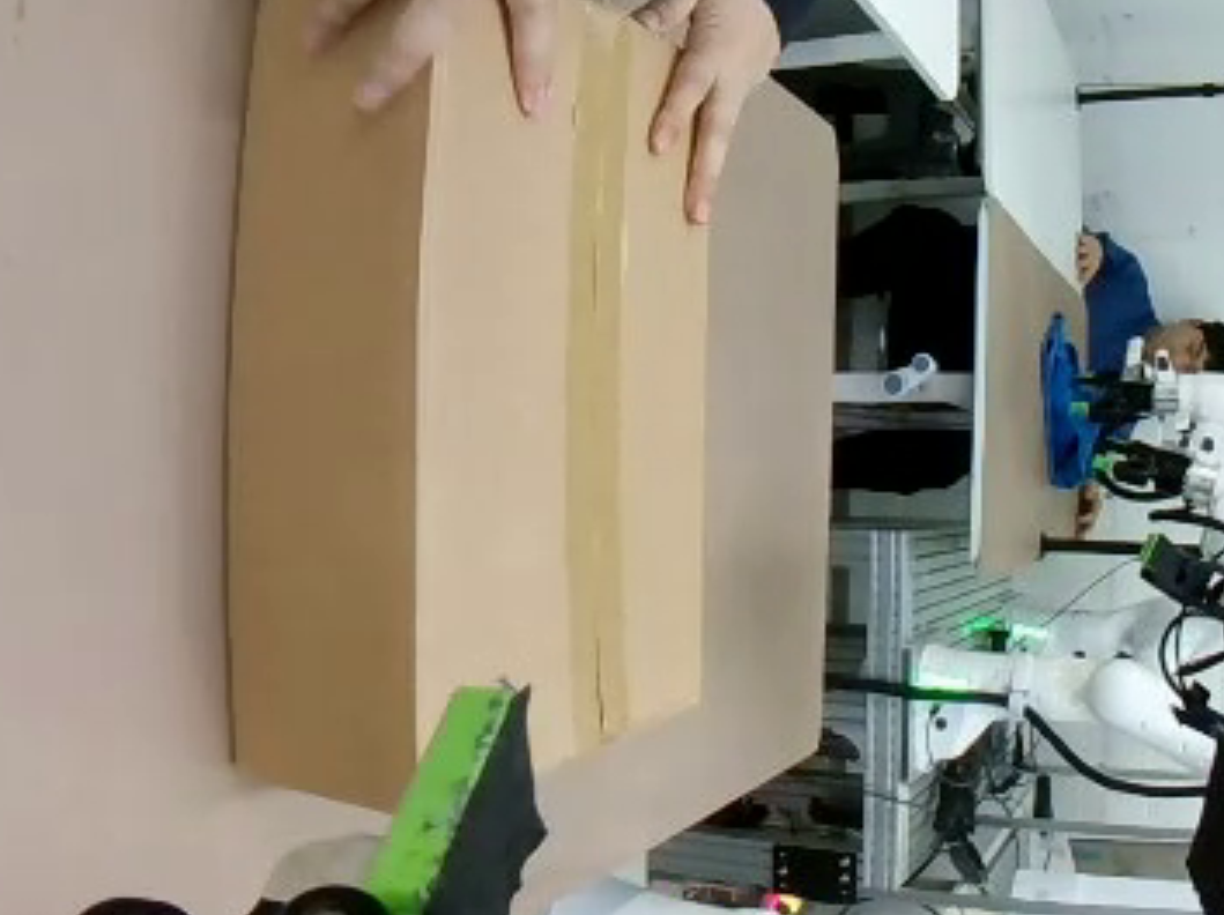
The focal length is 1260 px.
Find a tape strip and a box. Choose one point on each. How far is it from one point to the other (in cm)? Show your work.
Tape strip: pixel (608, 71), depth: about 56.7 cm
Box: pixel (469, 279), depth: about 47.5 cm
Difference in the image plane: about 11.5 cm
Depth difference = 56.7 - 47.5 = 9.2 cm
Straight-line distance = sqrt(difference in the image plane^2 + depth difference^2) = sqrt(11.5^2 + 9.2^2) = 14.7 cm
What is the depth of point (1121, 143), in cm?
359.0
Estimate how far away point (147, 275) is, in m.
0.44
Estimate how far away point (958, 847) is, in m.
2.17
